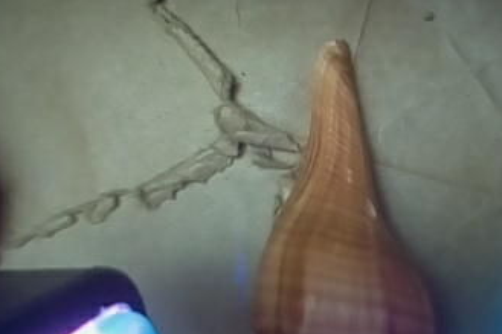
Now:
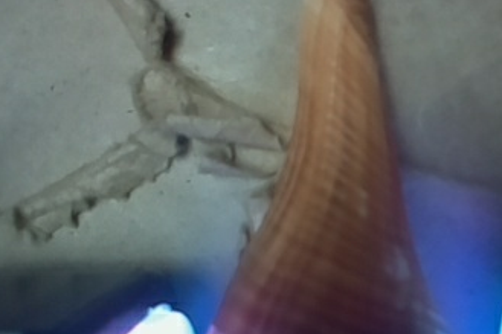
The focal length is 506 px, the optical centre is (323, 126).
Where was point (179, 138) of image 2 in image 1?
[239, 145]
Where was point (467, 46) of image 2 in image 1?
[408, 92]
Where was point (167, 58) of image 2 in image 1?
[232, 99]
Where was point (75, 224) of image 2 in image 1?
[174, 198]
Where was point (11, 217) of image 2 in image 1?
[137, 193]
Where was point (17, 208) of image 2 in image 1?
[140, 187]
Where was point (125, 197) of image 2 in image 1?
[205, 181]
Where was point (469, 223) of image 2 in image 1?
[410, 197]
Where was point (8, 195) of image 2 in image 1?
[133, 181]
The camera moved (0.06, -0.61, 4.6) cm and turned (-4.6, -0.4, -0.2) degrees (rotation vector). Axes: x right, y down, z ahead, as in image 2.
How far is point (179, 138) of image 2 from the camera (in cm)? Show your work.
Same point in image 1: (239, 145)
Lens distortion: small
With the camera's turn undone = (239, 145) rotated by (4.6, 0.4, 0.2) degrees = (243, 104)
Disparity in x = 243 − 179 = 64 px
Pixels from centre = 243 − 323 = -80 px
Depth = (focal length × move right − pixels from centre × move ahead) / disparity = (506 × 0.06 − (-80) × 4.6) / 64 = (30.36 − (-368)) / 64 = 398.36 / 64 = 6.2 cm
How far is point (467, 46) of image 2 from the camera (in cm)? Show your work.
Same point in image 1: (408, 92)
Lens distortion: small
With the camera's turn undone = (408, 92) rotated by (4.6, 0.4, 0.2) degrees = (413, 51)
Disparity in x = 413 − 467 = -54 px
Pixels from centre = 413 − 323 = 90 px
Depth = (focal length × move right − pixels from centre × move ahead) / disparity = (506 × 0.06 − 90 × 4.6) / (-54) = (30.36 − 414) / (-54) = -383.64 / (-54) = 7.1 cm
